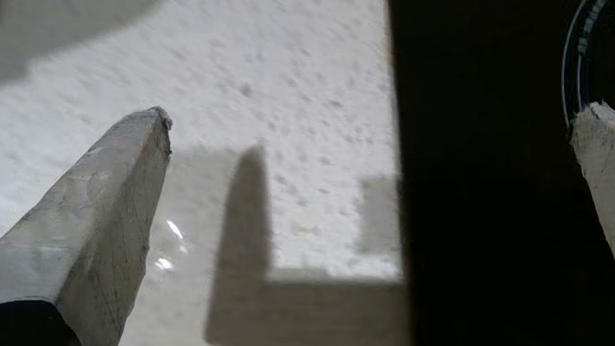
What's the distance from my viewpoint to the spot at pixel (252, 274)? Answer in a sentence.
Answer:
Seen from the camera, the spot at pixel (252, 274) lies at a depth of 18.2 centimeters.
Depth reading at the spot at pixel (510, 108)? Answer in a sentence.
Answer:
From the look of it, the spot at pixel (510, 108) is 19.9 centimeters from the camera.
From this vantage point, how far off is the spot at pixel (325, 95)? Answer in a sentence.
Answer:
In this image, the depth of the spot at pixel (325, 95) is roughly 20.7 centimeters.
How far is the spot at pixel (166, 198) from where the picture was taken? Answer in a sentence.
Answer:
The scene depth at the spot at pixel (166, 198) is 19.3 centimeters.
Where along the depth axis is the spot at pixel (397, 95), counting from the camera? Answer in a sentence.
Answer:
The scene depth at the spot at pixel (397, 95) is 20.4 centimeters.
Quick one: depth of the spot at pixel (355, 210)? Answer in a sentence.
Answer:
The spot at pixel (355, 210) has a depth from the camera of 18.9 centimeters.
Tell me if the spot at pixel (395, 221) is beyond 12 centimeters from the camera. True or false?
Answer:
true
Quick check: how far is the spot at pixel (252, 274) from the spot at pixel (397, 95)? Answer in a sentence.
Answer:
The straight-line distance between the spot at pixel (252, 274) and the spot at pixel (397, 95) is 8.6 centimeters.
